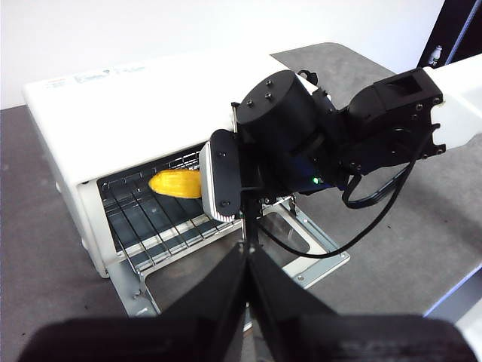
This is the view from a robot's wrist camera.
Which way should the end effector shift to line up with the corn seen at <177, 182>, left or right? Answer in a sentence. The corn seen at <177, 182> is positioned to the gripper's left.
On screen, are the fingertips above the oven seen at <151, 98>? No.
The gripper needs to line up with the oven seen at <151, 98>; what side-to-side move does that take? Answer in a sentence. The lateral shift required before the jaws line up with the oven seen at <151, 98> is 4.8 inches left.
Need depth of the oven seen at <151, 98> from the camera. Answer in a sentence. In this image, the depth of the oven seen at <151, 98> is roughly 17.0 inches.
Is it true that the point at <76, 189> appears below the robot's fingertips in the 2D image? No.
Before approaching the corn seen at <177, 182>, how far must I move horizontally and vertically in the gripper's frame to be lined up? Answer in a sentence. Aligning the claw with the corn seen at <177, 182> in gripper coordinates takes 2.8 inches left and 2.1 inches down.
